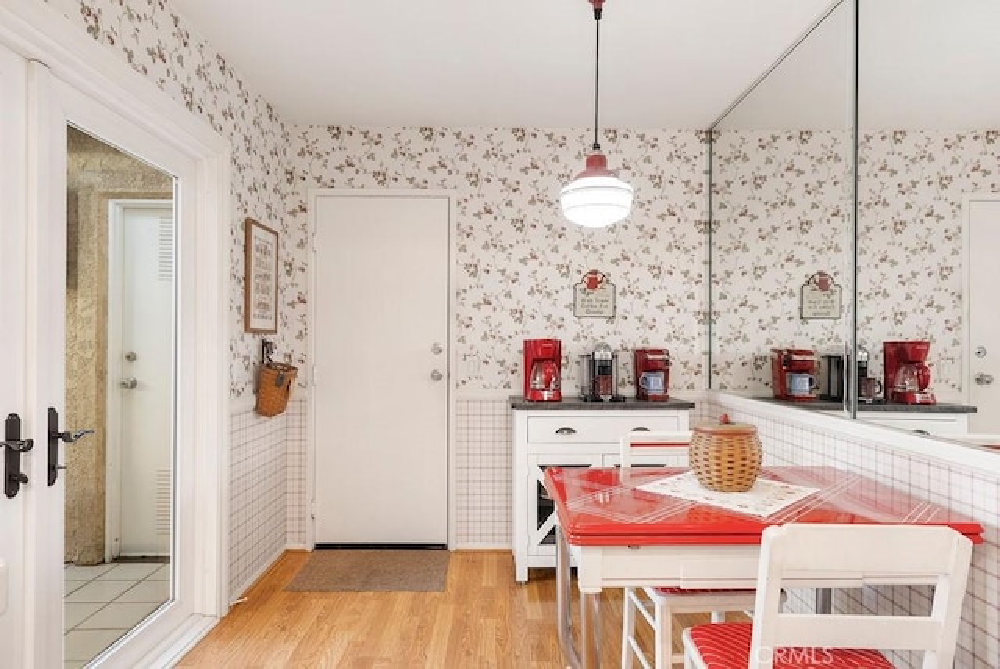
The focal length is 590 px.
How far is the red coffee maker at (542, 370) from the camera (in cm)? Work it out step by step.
Endpoints: (542, 338), (542, 402)
Physical size ≈ 34.9 cm
Size in the image = 402 − 338 = 64 px
Depth = focal length × physical size / size in the image = 590 × 34.9 / 64 = 321.7 cm
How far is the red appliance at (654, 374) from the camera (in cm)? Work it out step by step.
Endpoints: (651, 348), (651, 401)
Physical size ≈ 29.9 cm
Size in the image = 401 − 348 = 53 px
Depth = focal length × physical size / size in the image = 590 × 29.9 / 53 = 332.8 cm
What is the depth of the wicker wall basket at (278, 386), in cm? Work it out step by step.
Endpoints: (272, 361), (272, 417)
Physical size ≈ 28.3 cm
Size in the image = 417 − 361 = 56 px
Depth = focal length × physical size / size in the image = 590 × 28.3 / 56 = 298.2 cm
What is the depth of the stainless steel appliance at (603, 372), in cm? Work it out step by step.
Endpoints: (601, 343), (601, 402)
Physical size ≈ 32.3 cm
Size in the image = 402 − 343 = 59 px
Depth = focal length × physical size / size in the image = 590 × 32.3 / 59 = 323.0 cm
